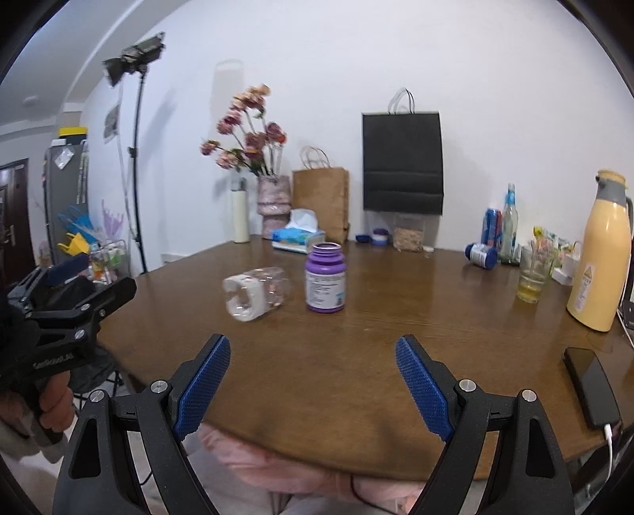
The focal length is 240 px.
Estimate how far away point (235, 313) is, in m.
0.354
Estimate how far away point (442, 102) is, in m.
0.611
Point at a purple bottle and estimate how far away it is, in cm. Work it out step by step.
Location: (324, 263)
Edges: (306, 277), (345, 277)
Apparent size = 345 - 306 = 39 px
Physical size: about 5.8 cm
Distance = focal length * physical size / apparent size = 240 * 5.8 / 39 = 35.7 cm
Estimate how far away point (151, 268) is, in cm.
143.3
